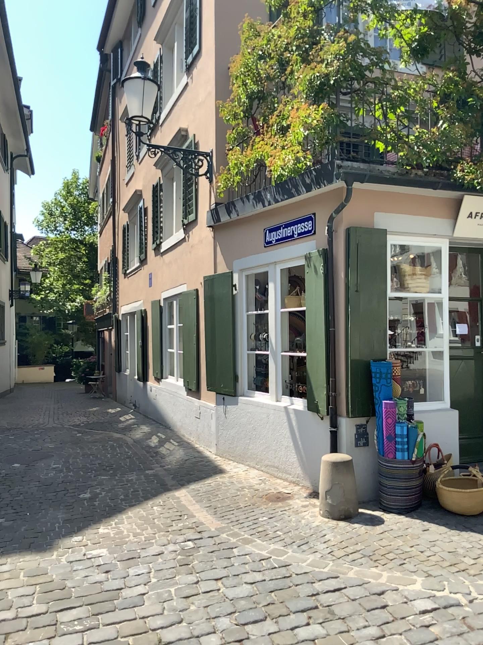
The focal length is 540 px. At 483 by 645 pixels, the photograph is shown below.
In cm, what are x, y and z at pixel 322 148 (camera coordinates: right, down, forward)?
(73, -158, 492)

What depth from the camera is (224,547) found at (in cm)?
386

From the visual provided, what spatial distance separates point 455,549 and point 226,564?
62.9 inches

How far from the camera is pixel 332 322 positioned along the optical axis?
4898 mm

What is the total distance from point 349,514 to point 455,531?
0.80 meters

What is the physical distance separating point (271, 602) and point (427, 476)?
2053mm

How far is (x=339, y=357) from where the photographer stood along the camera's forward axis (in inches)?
193

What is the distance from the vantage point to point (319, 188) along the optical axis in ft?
16.3

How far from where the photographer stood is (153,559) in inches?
147

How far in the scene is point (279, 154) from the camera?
4.83 metres

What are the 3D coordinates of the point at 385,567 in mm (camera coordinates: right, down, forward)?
(921, 1591, 3465)

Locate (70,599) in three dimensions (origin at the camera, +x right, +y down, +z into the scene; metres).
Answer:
(-1.04, 1.68, 3.22)

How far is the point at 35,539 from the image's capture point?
13.8 feet

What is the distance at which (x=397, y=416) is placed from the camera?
4.57 meters

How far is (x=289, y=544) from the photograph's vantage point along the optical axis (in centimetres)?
385
